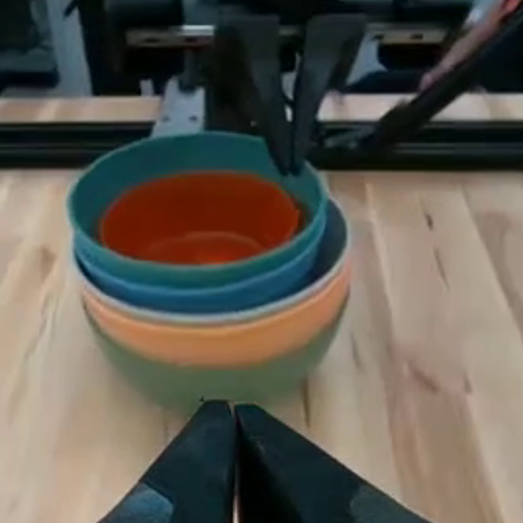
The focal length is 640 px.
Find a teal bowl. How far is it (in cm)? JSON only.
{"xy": [157, 157], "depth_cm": 42.5}
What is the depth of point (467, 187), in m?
0.60
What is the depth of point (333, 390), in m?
0.42
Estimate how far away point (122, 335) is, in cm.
35.6
